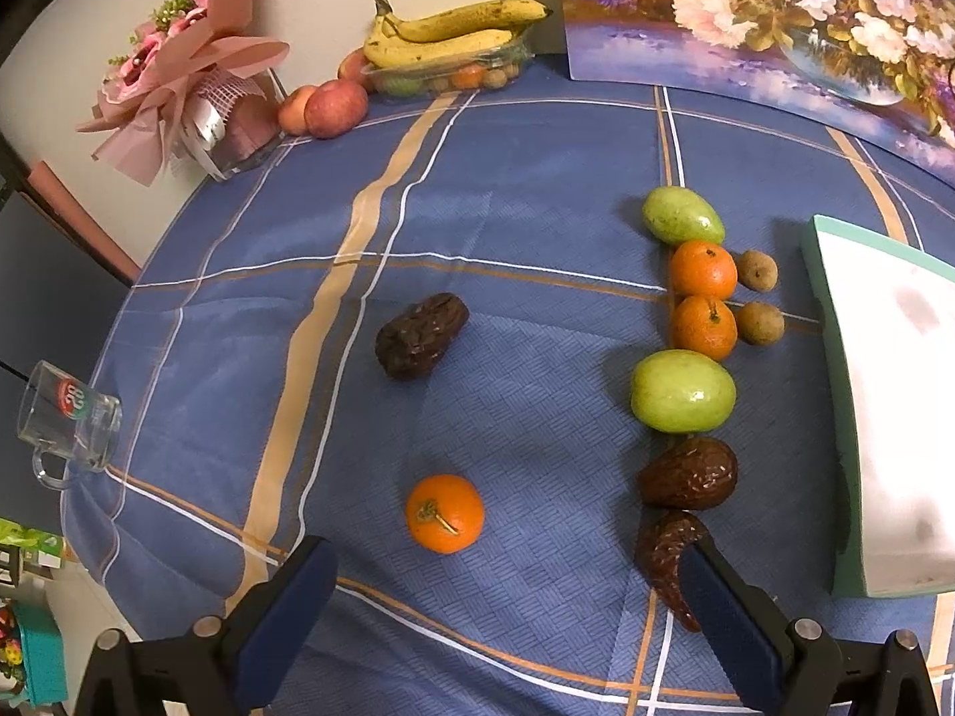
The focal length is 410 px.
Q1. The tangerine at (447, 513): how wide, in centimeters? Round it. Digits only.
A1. 4

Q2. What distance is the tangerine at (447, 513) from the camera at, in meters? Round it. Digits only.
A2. 0.17

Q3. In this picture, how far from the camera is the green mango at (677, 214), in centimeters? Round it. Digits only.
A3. 20

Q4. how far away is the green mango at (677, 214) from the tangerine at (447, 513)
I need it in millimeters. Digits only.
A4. 204

